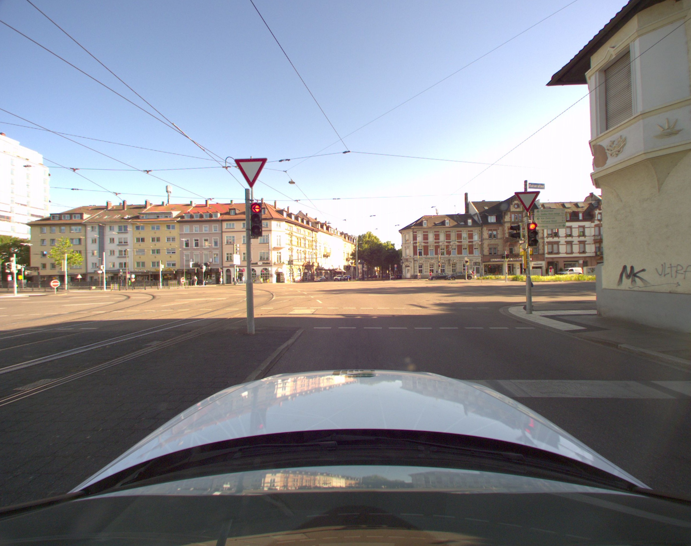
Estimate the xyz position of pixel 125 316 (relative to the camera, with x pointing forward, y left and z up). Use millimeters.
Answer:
(9399, 8174, -1628)

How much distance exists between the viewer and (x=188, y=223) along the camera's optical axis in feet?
192

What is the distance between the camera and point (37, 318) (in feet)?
31.8

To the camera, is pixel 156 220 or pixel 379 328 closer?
pixel 379 328

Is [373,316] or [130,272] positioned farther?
[130,272]

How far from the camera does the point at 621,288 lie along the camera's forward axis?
23.1 feet

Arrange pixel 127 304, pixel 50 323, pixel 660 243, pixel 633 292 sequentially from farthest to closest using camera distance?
1. pixel 127 304
2. pixel 50 323
3. pixel 633 292
4. pixel 660 243

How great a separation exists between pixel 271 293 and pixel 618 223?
19095mm

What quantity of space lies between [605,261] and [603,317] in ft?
5.22

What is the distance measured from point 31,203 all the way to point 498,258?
132 m

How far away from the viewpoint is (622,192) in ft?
22.6

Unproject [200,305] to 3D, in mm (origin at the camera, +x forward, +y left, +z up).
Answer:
(12641, 7337, -1638)

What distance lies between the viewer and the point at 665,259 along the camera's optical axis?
6.04 m

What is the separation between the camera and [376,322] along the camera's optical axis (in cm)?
769

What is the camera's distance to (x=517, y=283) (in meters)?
26.3

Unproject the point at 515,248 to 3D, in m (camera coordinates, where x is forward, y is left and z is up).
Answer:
(56.56, -36.14, 4.93)

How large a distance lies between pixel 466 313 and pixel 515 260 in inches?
2221

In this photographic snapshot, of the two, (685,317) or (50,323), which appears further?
(50,323)

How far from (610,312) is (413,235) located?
51490mm

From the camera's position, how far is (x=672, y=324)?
19.3 ft

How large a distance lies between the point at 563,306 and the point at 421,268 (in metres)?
48.5

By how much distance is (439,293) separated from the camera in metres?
16.9

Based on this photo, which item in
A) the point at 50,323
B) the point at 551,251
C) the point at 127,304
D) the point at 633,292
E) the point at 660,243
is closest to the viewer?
the point at 660,243
